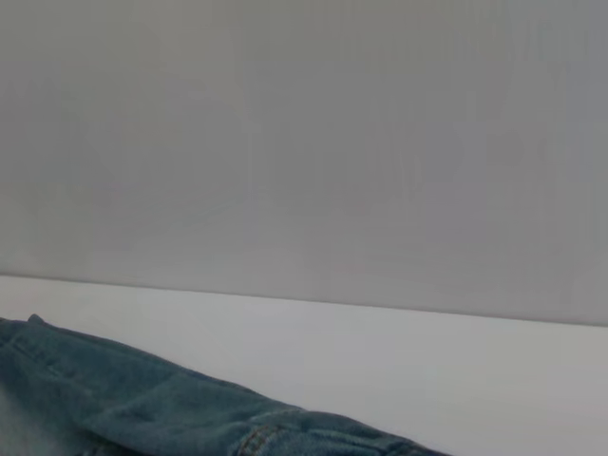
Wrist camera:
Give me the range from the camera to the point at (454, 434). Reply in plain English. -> The point at (454, 434) lies at roughly 299 millimeters from the camera.
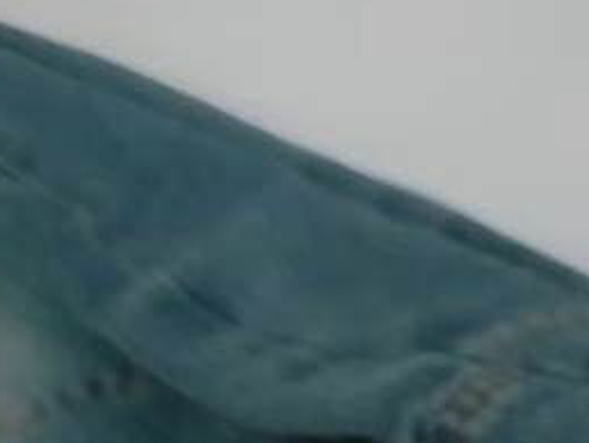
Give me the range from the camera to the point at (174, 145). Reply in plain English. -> The point at (174, 145) lies at roughly 408 millimeters from the camera.
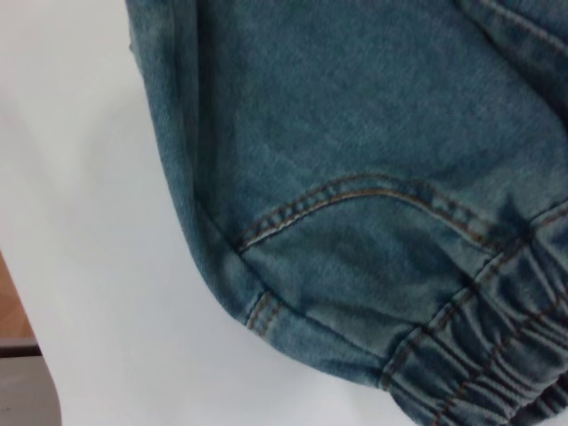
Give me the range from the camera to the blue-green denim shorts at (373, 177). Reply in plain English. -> The blue-green denim shorts at (373, 177) lies at roughly 235 millimeters from the camera.
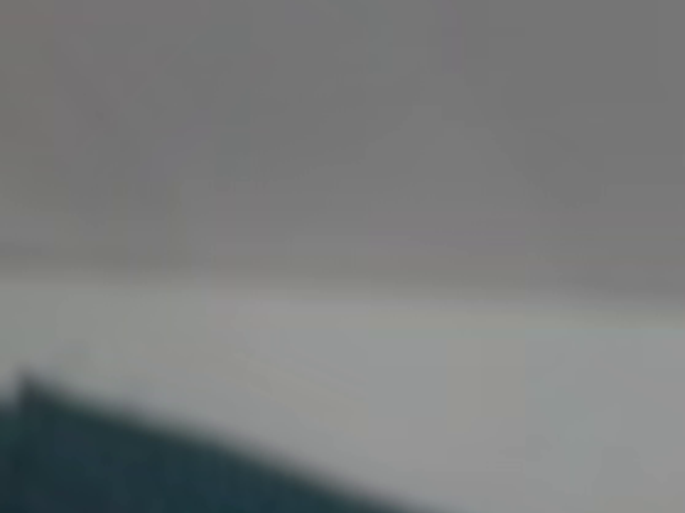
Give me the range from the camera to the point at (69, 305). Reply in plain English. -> The point at (69, 305) lies at roughly 728 millimeters from the camera.
